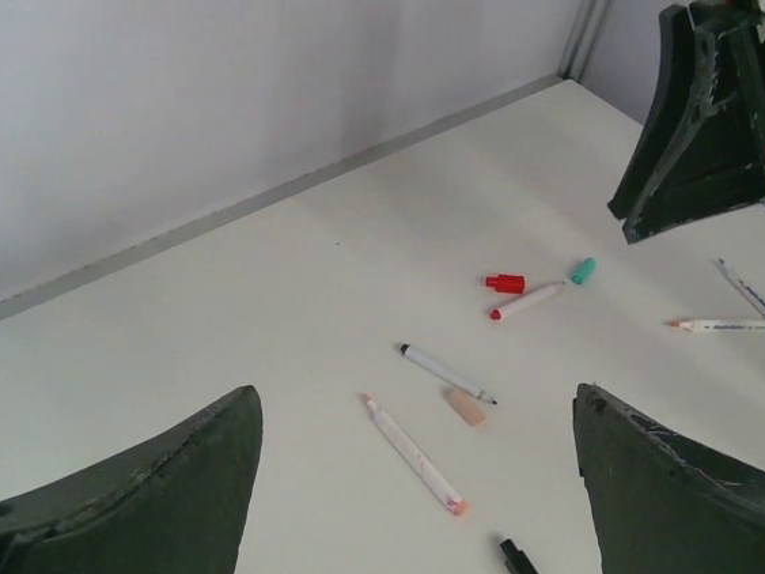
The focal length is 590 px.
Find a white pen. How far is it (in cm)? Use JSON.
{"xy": [411, 352], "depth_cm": 46.2}
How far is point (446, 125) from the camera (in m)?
0.674
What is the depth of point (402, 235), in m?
0.548
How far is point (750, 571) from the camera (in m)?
0.069
